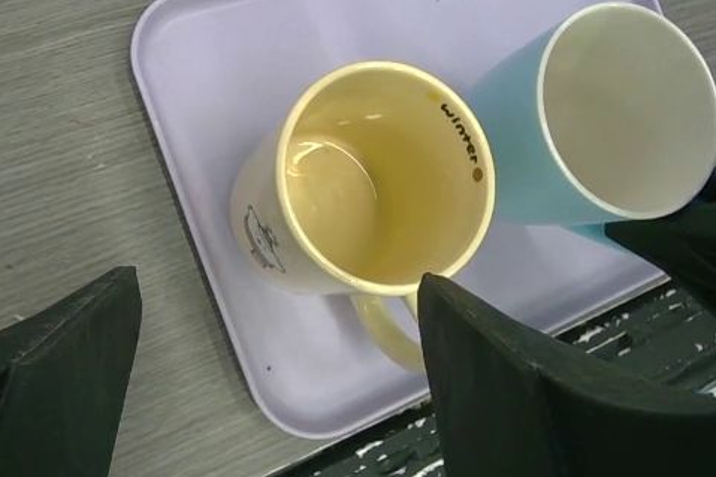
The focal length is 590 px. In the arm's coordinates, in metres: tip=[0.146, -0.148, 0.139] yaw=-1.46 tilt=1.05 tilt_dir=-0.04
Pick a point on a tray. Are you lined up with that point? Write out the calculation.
Tray: at (440, 0)
Spot straight below the gripper: (209, 291)
Offset right in the image: about 0.122 m
Offset up in the image: about 0.160 m
Image right, in the arm's axes = (cos(yaw), sin(yaw)) = (cos(-1.46), sin(-1.46)) = (0.111, -0.994)
Image up, in the arm's axes = (-sin(yaw), cos(yaw)) = (0.994, 0.111)
Move = offset right * image right + offset up * image up = 0.122 * (0.111, -0.994) + 0.160 * (0.994, 0.111) = (0.173, -0.104) m
New position = tip + move = (0.146, -0.148) + (0.173, -0.104) = (0.319, -0.252) m
Length of the move = sqrt(0.173^2 + (-0.104)^2) = 0.202 m
Lined up (within 0.02 m)? 0.202 >= 0.02, so no
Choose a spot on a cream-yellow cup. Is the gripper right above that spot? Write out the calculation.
Cream-yellow cup: at (366, 195)
Spot straight below the gripper: (209, 291)
Offset right in the image: about 0.075 m
Offset up in the image: about 0.048 m
Image right, in the arm's axes = (cos(yaw), sin(yaw)) = (cos(-1.46), sin(-1.46)) = (0.111, -0.994)
Image up, in the arm's axes = (-sin(yaw), cos(yaw)) = (0.994, 0.111)
Move = offset right * image right + offset up * image up = 0.075 * (0.111, -0.994) + 0.048 * (0.994, 0.111) = (0.056, -0.069) m
New position = tip + move = (0.146, -0.148) + (0.056, -0.069) = (0.202, -0.217) m
Length of the move = sqrt(0.056^2 + (-0.069)^2) = 0.089 m
Lined up (within 0.02 m)? 0.089 >= 0.02, so no
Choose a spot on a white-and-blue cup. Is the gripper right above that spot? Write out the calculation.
White-and-blue cup: at (600, 115)
Spot straight below the gripper: (209, 291)
Offset right in the image: about 0.167 m
Offset up in the image: about 0.080 m
Image right, in the arm's axes = (cos(yaw), sin(yaw)) = (cos(-1.46), sin(-1.46)) = (0.111, -0.994)
Image up, in the arm's axes = (-sin(yaw), cos(yaw)) = (0.994, 0.111)
Move = offset right * image right + offset up * image up = 0.167 * (0.111, -0.994) + 0.080 * (0.994, 0.111) = (0.098, -0.157) m
New position = tip + move = (0.146, -0.148) + (0.098, -0.157) = (0.244, -0.305) m
Length of the move = sqrt(0.098^2 + (-0.157)^2) = 0.185 m
Lined up (within 0.02 m)? 0.185 >= 0.02, so no
